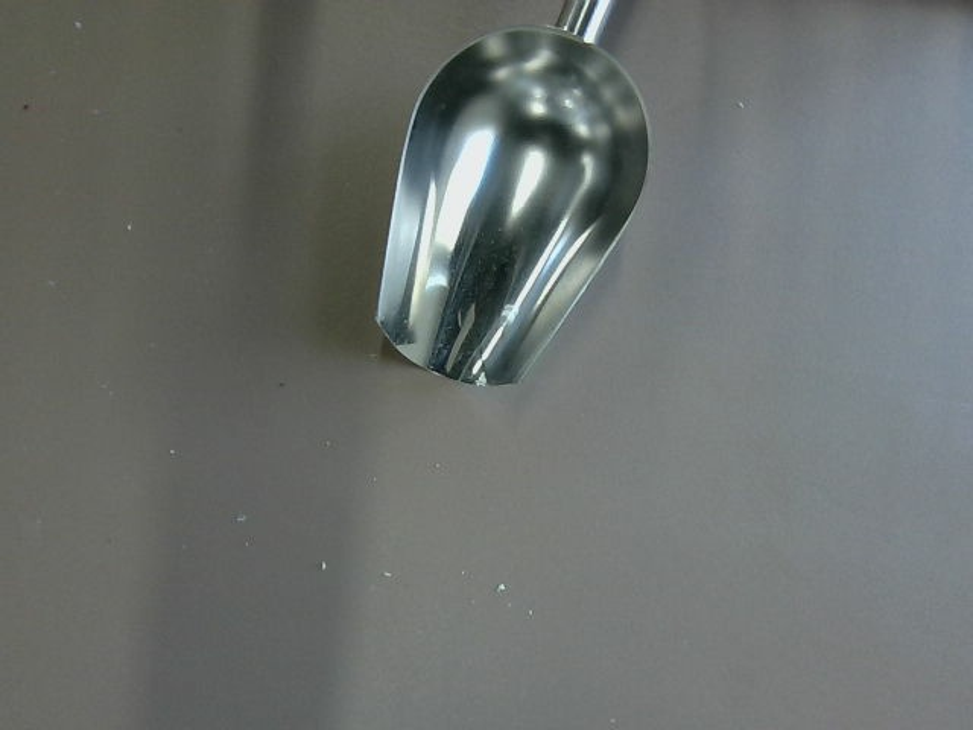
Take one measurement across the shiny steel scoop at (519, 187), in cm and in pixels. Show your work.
True size ≈ 9.4 cm
Opposite edges: (403, 160), (630, 213)
Size in pixels = √((630 - 403)² + (213 - 160)²) = 233 px
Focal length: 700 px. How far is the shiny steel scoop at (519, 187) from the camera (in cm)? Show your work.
Distance from the camera = focal length · true size / size in pixels = 700 · 9.4 / 233 = 28.2 cm
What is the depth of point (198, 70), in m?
0.31
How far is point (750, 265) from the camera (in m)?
0.32
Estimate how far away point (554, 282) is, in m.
0.30
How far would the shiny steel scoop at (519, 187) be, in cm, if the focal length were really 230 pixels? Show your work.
Distance from the camera = focal length · true size / size in pixels = 230 · 9.4 / 233 = 9.3 cm
